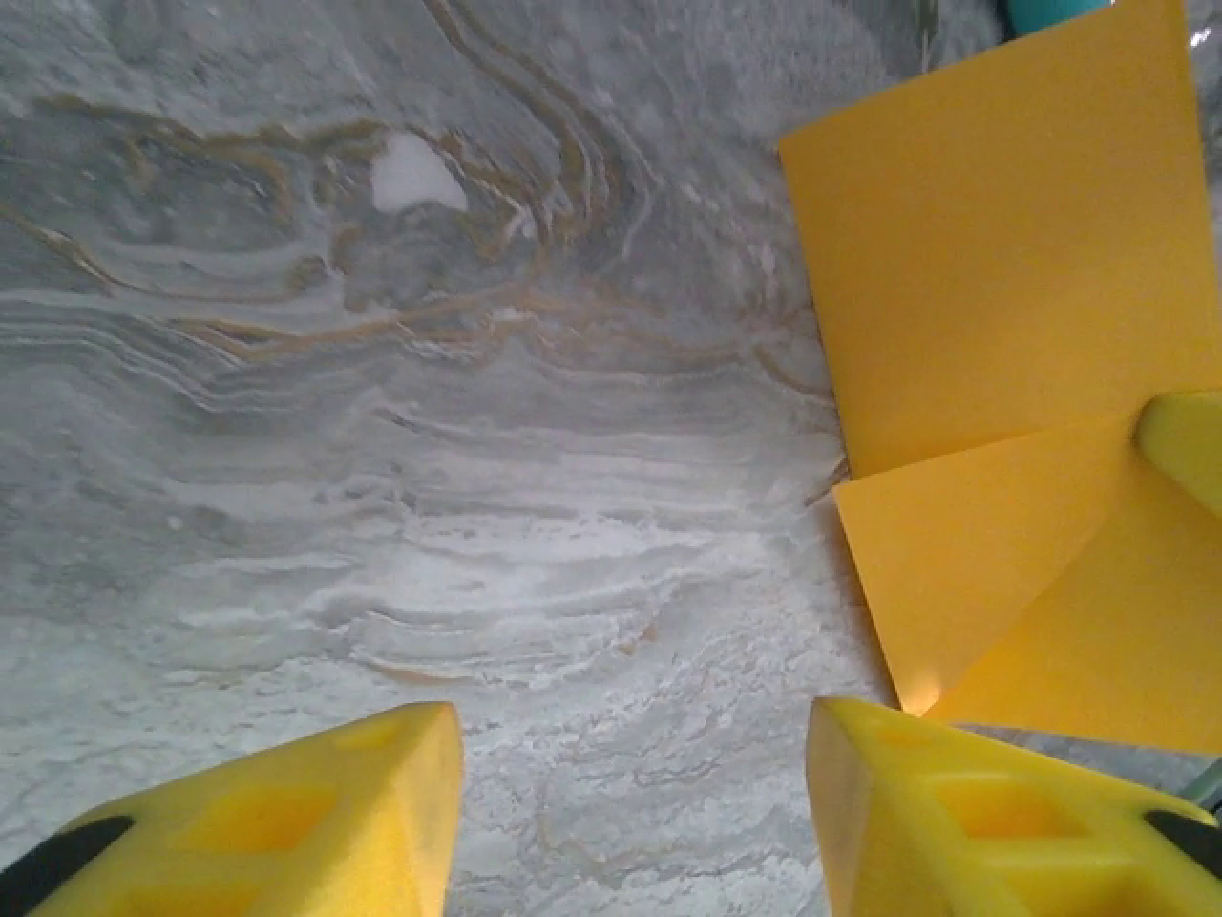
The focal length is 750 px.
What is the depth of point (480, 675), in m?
0.18
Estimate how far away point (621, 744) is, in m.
0.20
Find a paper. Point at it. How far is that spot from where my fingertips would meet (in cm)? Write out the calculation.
Where the fingertips would meet: at (630, 741), depth: about 9.3 cm
Paper: at (1003, 214), depth: about 19.8 cm
Forward = object depth - fingertip depth = 19.8 - 9.3 = 10.5 cm
Right of the fingertips: about 10.1 cm
Down from the fingertips: about -10.0 cm
Distance = sqrt(forward^2 + right^2 + down^2) = sqrt(10.5^2 + 10.1^2 + (-10.0)^2) = 17.7 cm
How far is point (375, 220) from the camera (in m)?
0.17
